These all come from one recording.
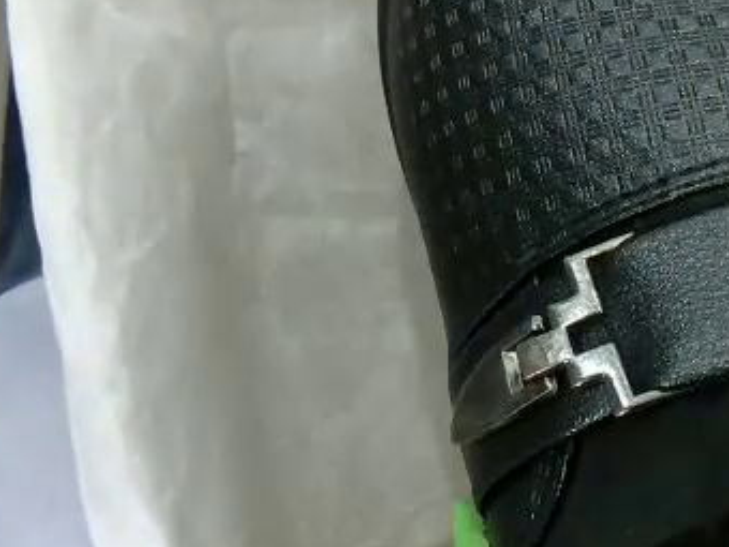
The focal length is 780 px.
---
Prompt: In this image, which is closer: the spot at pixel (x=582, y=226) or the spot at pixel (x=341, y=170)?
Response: The spot at pixel (x=582, y=226)

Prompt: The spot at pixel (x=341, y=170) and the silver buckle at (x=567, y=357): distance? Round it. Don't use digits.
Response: Fourteen centimetres

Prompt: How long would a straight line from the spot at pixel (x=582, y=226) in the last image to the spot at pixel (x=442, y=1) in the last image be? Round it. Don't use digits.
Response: Five centimetres

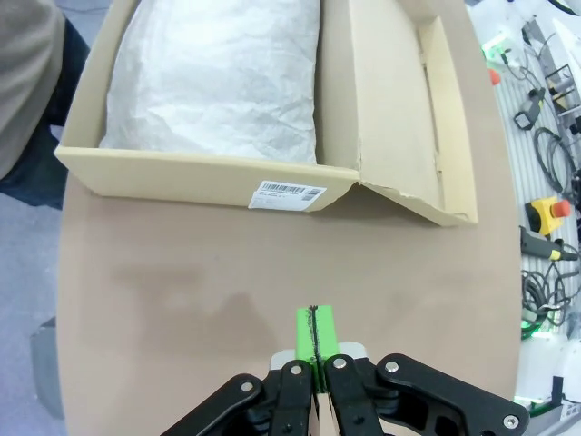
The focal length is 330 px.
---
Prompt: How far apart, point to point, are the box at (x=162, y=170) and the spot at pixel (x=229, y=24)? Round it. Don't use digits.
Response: Fifteen centimetres

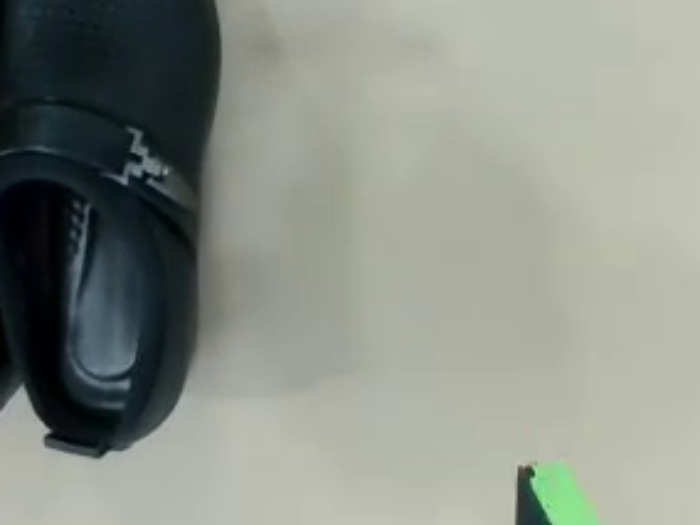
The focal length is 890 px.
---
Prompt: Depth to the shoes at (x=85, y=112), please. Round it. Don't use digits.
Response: Thirty-three centimetres

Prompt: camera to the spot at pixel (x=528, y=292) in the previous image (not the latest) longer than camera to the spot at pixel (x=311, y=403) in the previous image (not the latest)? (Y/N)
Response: Y

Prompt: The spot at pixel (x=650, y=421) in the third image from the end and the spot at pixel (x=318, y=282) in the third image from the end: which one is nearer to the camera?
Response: The spot at pixel (x=650, y=421) in the third image from the end

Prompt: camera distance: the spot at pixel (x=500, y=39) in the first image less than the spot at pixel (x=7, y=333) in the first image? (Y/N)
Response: Y

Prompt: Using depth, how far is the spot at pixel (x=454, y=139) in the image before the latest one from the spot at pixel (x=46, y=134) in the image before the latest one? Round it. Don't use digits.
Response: Sixty-one centimetres

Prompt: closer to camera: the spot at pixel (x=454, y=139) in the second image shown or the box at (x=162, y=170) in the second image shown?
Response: The box at (x=162, y=170) in the second image shown

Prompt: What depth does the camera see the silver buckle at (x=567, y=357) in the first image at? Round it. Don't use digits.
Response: Ten centimetres

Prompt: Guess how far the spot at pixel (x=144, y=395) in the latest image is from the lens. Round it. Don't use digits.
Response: Thirty-five centimetres

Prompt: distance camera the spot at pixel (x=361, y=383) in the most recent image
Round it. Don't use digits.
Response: Forty-three centimetres

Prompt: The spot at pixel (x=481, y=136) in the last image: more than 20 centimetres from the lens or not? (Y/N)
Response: Y

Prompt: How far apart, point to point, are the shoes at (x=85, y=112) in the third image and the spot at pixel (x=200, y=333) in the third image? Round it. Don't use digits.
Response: Fourteen centimetres

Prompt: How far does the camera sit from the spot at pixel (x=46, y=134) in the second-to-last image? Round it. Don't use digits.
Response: Forty-one centimetres

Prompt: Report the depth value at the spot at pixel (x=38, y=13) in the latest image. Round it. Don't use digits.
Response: Thirty-four centimetres

